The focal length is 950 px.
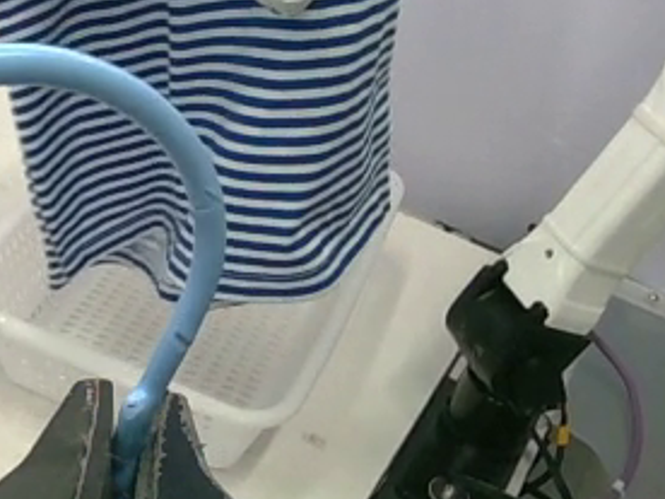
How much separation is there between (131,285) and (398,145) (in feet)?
1.15

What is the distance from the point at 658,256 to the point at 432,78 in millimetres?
276

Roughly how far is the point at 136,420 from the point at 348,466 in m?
0.62

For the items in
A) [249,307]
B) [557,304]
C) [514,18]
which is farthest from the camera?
[514,18]

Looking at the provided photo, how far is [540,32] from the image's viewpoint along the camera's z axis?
915 millimetres

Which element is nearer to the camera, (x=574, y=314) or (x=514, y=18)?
(x=574, y=314)

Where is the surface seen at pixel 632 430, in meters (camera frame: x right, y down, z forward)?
(0.243, 0.150, 0.826)

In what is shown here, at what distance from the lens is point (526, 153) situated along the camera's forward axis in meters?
0.98

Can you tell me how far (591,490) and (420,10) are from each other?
0.47m

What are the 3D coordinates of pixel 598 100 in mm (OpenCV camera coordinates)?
(237, -134, 924)

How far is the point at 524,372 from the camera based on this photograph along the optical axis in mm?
670

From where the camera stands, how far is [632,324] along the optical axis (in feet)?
3.10

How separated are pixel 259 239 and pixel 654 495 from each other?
0.47 m

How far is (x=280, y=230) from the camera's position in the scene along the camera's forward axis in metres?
0.45

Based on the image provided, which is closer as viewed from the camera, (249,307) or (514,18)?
(249,307)

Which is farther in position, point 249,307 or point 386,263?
point 386,263

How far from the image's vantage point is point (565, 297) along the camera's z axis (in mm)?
643

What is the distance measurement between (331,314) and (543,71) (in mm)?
369

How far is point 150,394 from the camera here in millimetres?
132

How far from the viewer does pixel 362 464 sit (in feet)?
2.39

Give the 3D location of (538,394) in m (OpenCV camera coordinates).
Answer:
(0.140, 0.101, 0.688)

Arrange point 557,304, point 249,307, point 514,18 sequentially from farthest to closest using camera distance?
point 514,18 > point 249,307 > point 557,304

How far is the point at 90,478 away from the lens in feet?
0.33
